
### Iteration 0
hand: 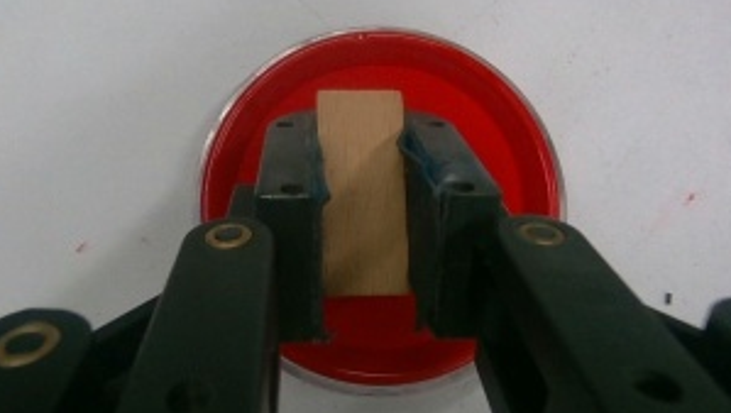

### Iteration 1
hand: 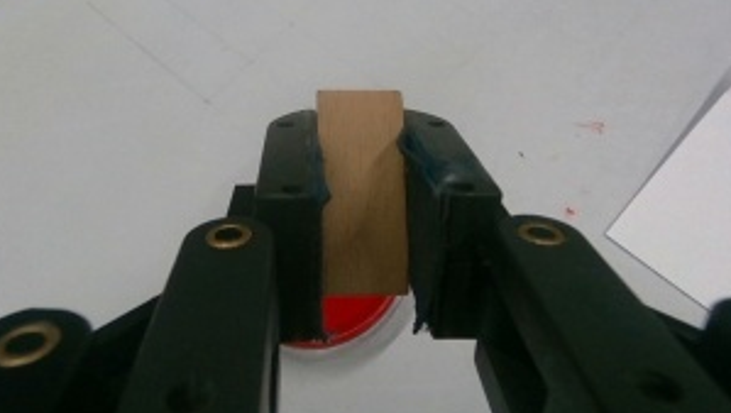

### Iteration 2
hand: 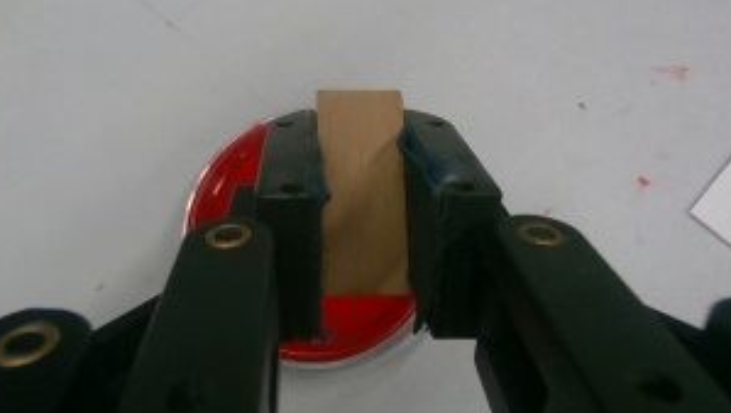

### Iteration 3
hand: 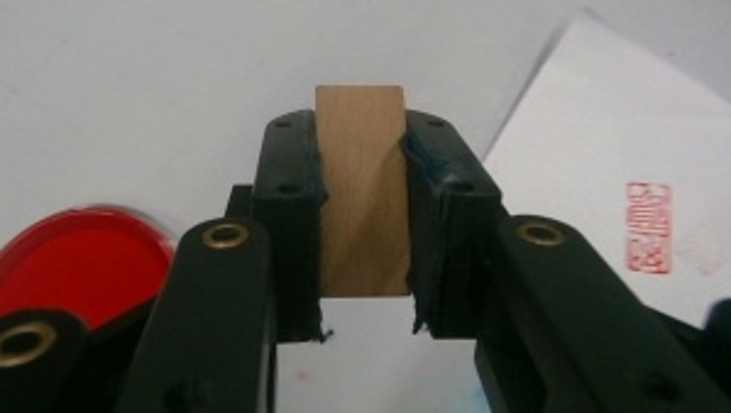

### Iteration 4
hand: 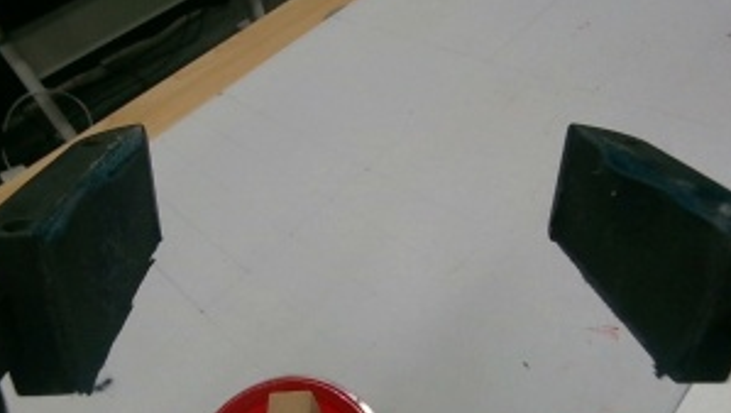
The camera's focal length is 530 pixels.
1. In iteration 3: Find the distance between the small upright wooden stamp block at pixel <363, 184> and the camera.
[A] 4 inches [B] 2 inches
A
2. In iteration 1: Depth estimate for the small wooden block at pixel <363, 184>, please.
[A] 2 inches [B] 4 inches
B
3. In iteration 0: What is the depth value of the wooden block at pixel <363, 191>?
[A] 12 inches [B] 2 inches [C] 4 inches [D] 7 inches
C
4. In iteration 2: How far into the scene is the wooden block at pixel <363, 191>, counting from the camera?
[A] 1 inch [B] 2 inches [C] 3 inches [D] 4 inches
D
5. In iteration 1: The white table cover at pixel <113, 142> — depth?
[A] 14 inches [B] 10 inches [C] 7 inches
B
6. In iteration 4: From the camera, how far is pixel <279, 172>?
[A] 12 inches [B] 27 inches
A
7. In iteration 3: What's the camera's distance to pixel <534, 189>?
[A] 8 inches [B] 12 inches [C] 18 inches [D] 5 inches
A
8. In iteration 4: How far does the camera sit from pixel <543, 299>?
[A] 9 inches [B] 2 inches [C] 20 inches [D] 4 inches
A
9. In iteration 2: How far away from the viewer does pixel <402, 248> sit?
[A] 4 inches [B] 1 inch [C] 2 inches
A
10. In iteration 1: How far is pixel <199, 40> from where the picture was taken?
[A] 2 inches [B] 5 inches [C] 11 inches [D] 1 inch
C
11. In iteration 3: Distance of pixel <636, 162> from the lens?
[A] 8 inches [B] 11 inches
A
